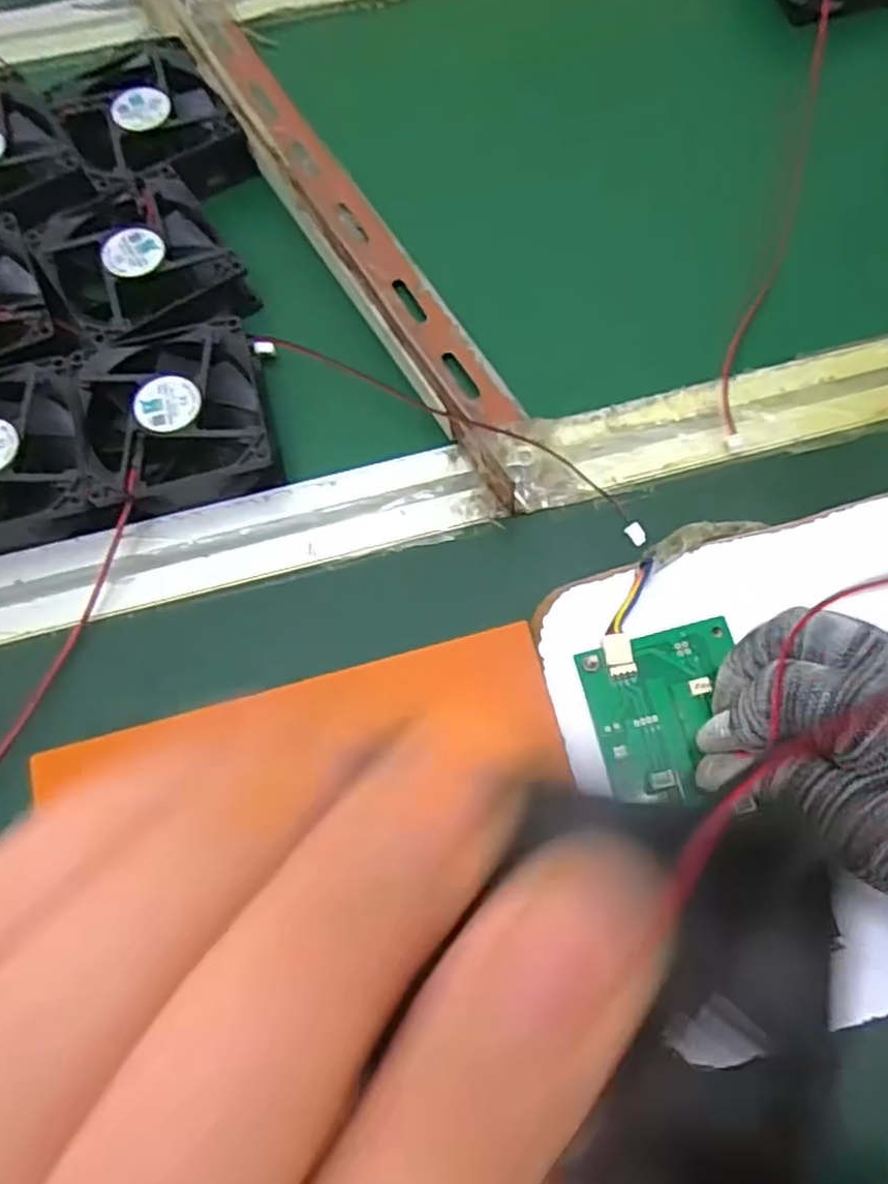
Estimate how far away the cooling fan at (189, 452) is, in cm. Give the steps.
Edges: (83, 434), (266, 393)
True span ≈ 8.6 cm
Span in the image = √((266 - 83)² + (434 - 393)²) = 188 px
Focal length ≈ 730 px
Depth = focal length × true span / span in the image = 730 × 8.6 / 188 = 33.4 cm
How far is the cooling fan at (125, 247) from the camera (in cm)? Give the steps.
Edges: (59, 311), (218, 233)
True span ≈ 8.7 cm
Span in the image = √((218 - 59)² + (311 - 233)²) = 177 px
Depth = focal length × true span / span in the image = 730 × 8.7 / 177 = 35.9 cm
